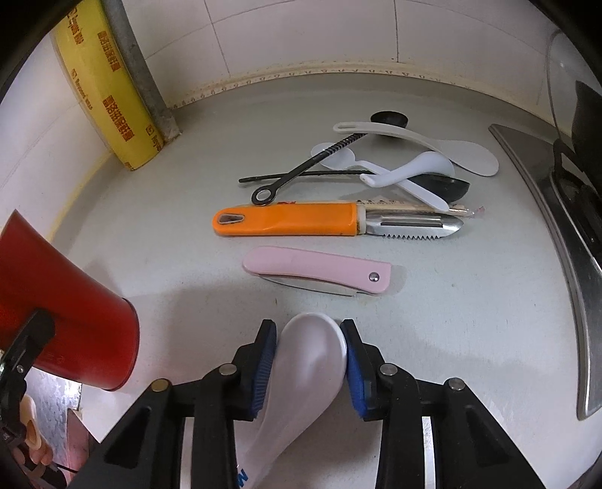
- Tell me the distance from the viewpoint to the orange peeler. (Unit: centimeters)
- Approximately 16.0 centimetres.
- Quick check: width of the pink folding knife in centimeters?
- Approximately 2.5 centimetres.
- What is the true 3D distance from the pink folding knife at column 320, row 269 to the orange peeler at column 294, row 222 in centimeters?
- Approximately 4.0 centimetres.
